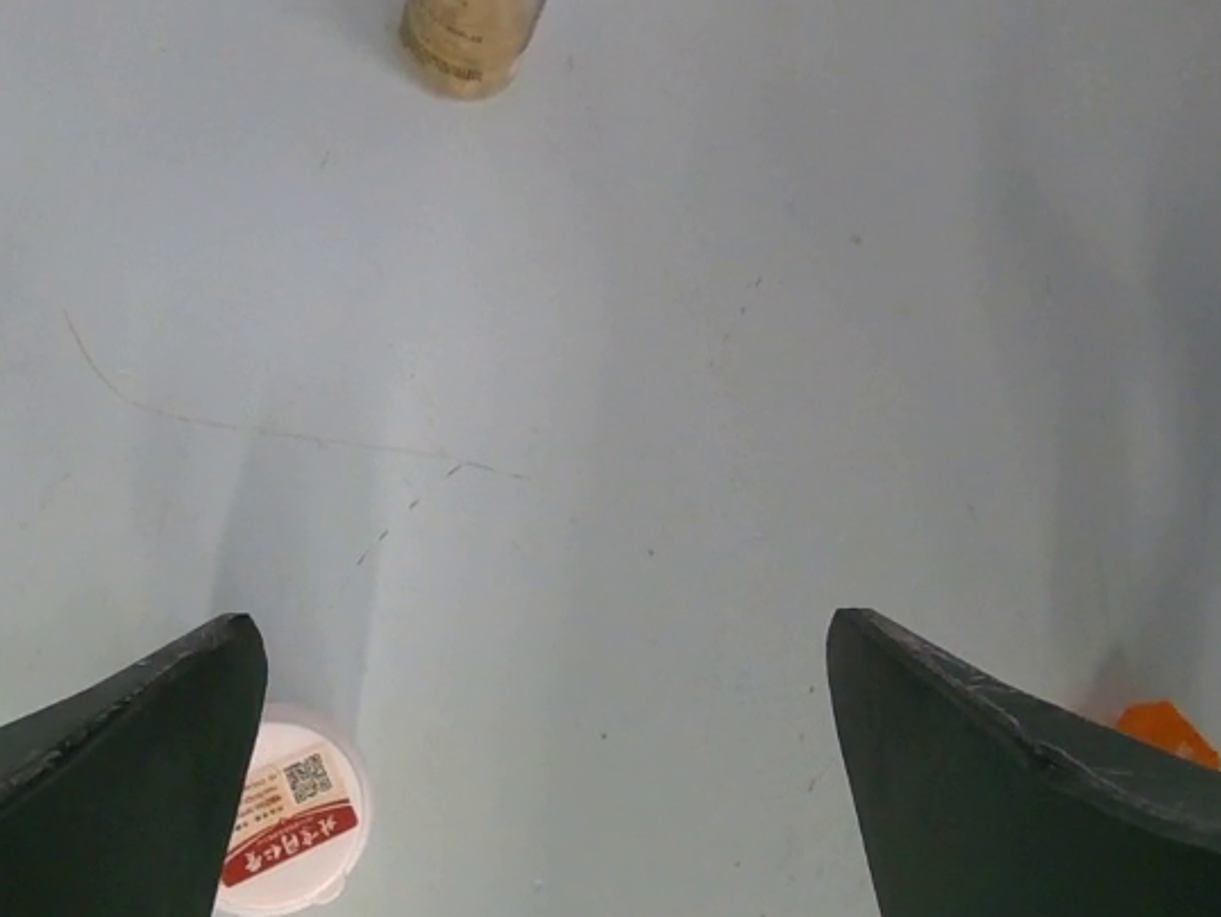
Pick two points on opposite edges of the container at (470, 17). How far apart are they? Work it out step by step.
True span ~ 5.1 cm
Opposite edges: (400, 35), (532, 35)
Apparent span = 532 - 400 = 132 px
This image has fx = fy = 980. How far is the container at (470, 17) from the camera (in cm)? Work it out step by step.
Depth = focal length * true span / apparent span = 980 * 5.1 / 132 = 37.9 cm
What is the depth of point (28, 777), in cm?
8.5
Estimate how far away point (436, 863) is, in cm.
31.6
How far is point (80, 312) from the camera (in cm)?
32.3
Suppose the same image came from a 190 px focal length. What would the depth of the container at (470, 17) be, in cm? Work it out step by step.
Depth = focal length * true span / apparent span = 190 * 5.1 / 132 = 7.3 cm
